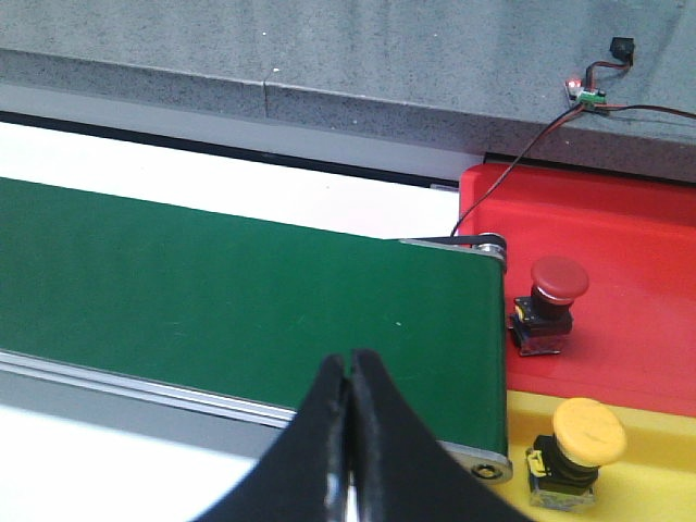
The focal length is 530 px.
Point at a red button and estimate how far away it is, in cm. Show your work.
Location: (561, 280)
Opposite edges: (542, 258), (576, 296)
Span in pixels = √((576 − 542)² + (296 − 258)²) = 51 px
Real span ≈ 3.5 cm
Depth = focal length × real span / span in pixels = 530 × 3.5 / 51 = 36.4 cm
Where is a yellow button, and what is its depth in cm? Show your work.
Location: (591, 435)
Opposite edges: (558, 441), (619, 421)
Span in pixels = √((619 − 558)² + (441 − 421)²) = 64 px
Real span ≈ 3.6 cm
Depth = focal length × real span / span in pixels = 530 × 3.6 / 64 = 29.8 cm
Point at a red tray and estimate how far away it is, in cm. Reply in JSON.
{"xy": [626, 228], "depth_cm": 52.3}
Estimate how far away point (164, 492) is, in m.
0.33
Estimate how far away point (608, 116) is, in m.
0.49
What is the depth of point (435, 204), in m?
0.54
